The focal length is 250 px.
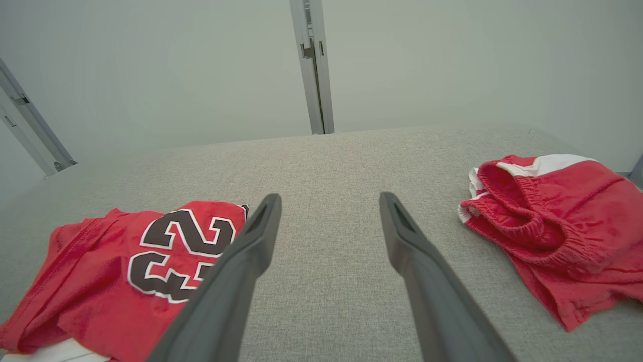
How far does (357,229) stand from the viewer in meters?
0.269

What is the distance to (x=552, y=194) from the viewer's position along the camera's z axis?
0.229m

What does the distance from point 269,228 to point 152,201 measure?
354 mm

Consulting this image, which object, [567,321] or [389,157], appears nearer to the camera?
[567,321]

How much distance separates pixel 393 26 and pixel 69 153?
1255 mm

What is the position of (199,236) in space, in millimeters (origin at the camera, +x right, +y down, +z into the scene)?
(-116, 55, 238)

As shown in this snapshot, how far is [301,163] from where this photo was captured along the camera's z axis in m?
0.400

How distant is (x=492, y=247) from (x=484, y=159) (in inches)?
6.64

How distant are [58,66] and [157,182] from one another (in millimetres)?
763

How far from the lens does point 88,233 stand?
256mm

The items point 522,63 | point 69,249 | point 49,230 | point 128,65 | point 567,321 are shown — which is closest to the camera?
point 567,321

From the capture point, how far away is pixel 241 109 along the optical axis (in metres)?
0.791

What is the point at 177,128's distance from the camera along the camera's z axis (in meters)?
0.849

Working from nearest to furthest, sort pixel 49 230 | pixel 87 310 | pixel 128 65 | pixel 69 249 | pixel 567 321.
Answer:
pixel 567 321, pixel 87 310, pixel 69 249, pixel 49 230, pixel 128 65

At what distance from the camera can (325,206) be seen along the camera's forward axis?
302mm

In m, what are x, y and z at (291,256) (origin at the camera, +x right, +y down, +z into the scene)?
(-0.030, 0.078, 0.251)

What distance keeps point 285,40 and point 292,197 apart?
1.740 feet

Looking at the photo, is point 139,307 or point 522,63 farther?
point 522,63

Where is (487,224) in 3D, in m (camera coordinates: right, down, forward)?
(0.162, 0.044, 0.239)

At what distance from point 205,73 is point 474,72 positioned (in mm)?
761

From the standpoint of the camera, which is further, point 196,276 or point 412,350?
point 196,276

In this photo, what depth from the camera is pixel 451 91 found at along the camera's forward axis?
69.0 centimetres

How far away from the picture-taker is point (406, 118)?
75.0cm
